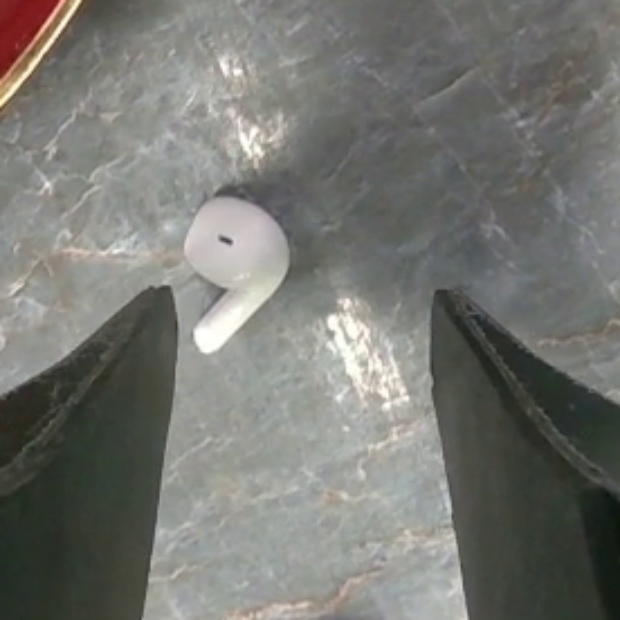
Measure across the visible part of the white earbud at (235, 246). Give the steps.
Actual size ≈ 2.3 cm
Edges: (229, 196), (245, 321)
Apparent size = sqrt((245 - 229)^2 + (321 - 196)^2) = 126 px
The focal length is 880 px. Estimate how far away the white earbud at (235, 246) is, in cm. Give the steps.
Depth = focal length * actual size / apparent size = 880 * 2.3 / 126 = 16.1 cm
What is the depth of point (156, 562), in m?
0.19
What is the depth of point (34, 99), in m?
0.16
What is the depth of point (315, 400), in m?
0.17
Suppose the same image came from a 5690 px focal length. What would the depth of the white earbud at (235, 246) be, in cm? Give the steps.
Depth = focal length * actual size / apparent size = 5690 * 2.3 / 126 = 103.9 cm
